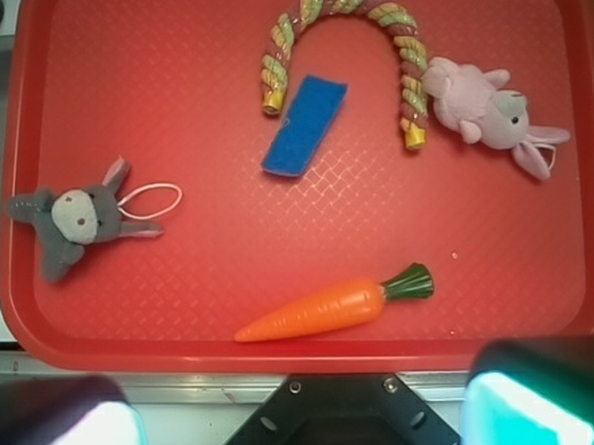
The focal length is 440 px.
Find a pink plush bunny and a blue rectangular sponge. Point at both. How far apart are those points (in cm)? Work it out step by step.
Pink plush bunny: pixel (490, 113), depth: about 27.2 cm
Blue rectangular sponge: pixel (305, 125), depth: about 27.8 cm
Offset in the image plane: about 11.6 cm
Depth offset = 27.8 - 27.2 = 0.6 cm
Distance = sqrt(offset in the image plane^2 + depth offset^2) = sqrt(11.6^2 + 0.6^2) = 11.6 cm
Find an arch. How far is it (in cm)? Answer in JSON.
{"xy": [353, 0], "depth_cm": 29.8}
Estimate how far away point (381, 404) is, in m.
0.269
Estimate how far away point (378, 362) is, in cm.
27.2
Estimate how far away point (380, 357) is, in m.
0.272
